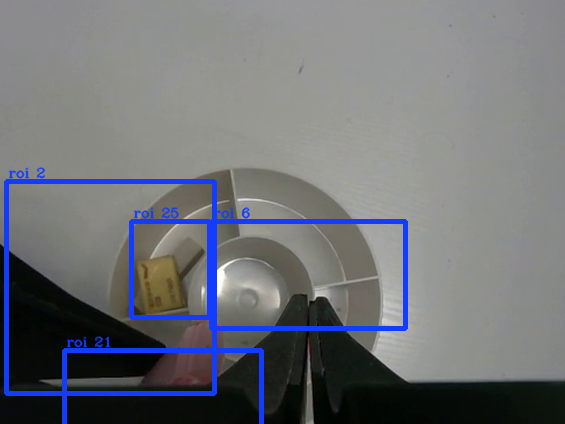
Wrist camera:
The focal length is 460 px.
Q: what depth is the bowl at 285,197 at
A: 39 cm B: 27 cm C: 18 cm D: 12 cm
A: B: 27 cm
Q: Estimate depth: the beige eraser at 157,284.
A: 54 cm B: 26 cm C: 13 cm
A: B: 26 cm
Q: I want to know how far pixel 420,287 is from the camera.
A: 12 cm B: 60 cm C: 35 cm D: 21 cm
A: C: 35 cm
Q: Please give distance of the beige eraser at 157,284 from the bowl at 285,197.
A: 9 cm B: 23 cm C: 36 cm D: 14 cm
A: A: 9 cm
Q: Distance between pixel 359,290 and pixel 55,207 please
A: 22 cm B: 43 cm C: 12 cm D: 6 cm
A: A: 22 cm
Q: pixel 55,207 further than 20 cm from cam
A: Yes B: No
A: A: Yes
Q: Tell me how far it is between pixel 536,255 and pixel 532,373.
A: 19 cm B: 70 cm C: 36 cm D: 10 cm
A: D: 10 cm
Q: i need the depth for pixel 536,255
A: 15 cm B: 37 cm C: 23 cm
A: B: 37 cm
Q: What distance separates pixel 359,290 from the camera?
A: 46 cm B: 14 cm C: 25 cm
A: C: 25 cm
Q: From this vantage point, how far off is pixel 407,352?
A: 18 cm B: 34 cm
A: B: 34 cm
